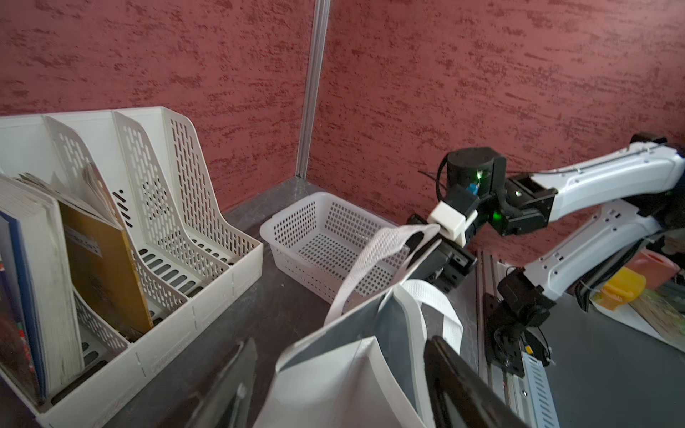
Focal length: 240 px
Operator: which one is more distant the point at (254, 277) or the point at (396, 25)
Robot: The point at (396, 25) is further away.
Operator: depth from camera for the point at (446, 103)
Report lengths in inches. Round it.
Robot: About 28 inches from the camera.
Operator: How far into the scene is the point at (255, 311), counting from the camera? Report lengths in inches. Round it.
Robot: 19 inches from the camera.
